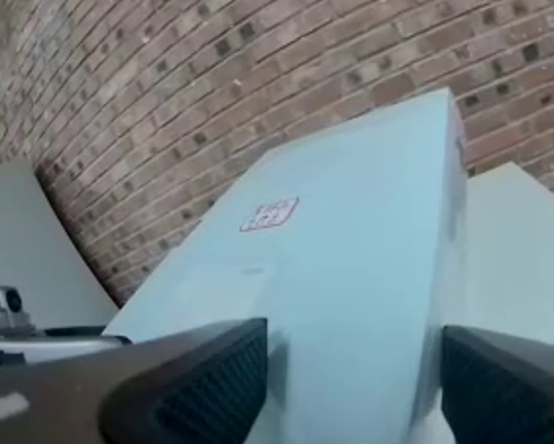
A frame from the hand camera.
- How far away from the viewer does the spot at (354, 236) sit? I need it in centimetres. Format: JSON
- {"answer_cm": 11.9}
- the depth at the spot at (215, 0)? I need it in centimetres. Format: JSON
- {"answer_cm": 66.0}
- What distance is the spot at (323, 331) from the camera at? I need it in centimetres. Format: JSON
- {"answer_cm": 10.5}
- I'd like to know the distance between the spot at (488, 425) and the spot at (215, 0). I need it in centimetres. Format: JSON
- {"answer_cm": 89.3}
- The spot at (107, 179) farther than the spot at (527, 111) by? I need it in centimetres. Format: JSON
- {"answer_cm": 54.0}
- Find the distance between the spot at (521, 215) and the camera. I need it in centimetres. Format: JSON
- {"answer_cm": 40.2}
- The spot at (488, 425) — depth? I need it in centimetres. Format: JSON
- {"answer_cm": 5.8}
